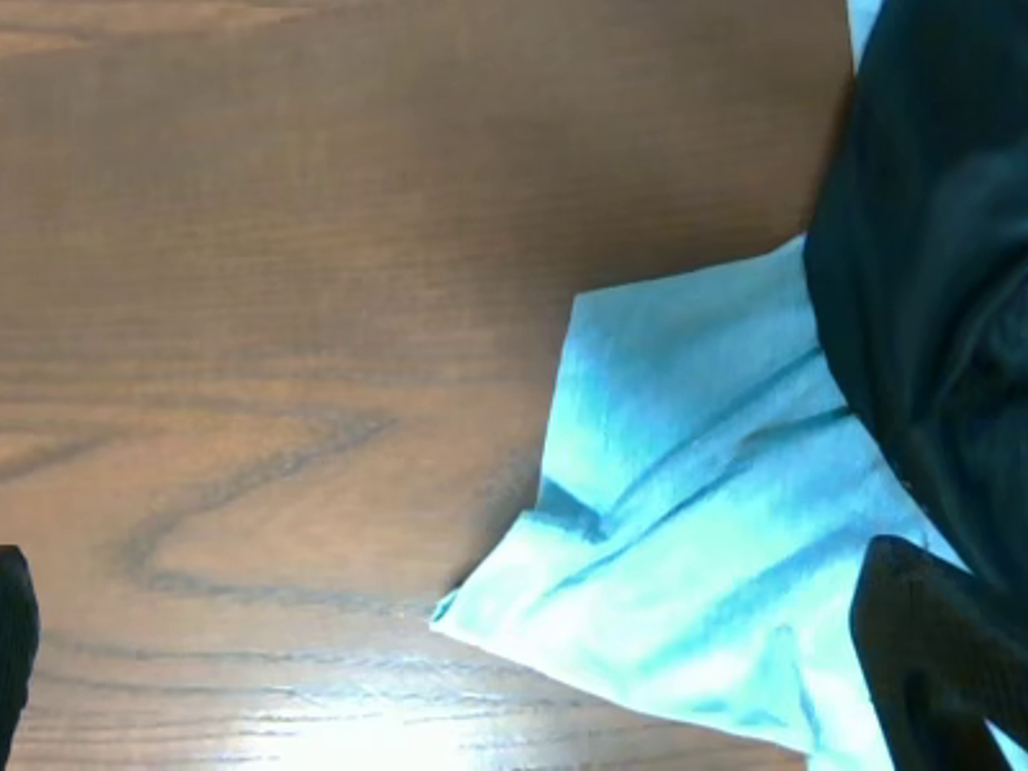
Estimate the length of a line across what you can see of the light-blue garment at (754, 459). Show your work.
Physical size ≈ 14.1 cm
Edge pixels: (652, 713), (811, 318)
Size in pixels = √((811 - 652)² + (713 - 318)²) = 426 px
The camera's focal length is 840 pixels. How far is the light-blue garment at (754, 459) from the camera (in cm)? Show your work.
Depth = focal length · physical size / size in pixels = 840 · 14.1 / 426 = 27.8 cm
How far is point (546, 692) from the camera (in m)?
0.272
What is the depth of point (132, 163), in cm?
35.5
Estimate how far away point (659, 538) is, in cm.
27.9
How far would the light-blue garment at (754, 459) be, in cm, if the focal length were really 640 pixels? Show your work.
Depth = focal length · physical size / size in pixels = 640 · 14.1 / 426 = 21.2 cm
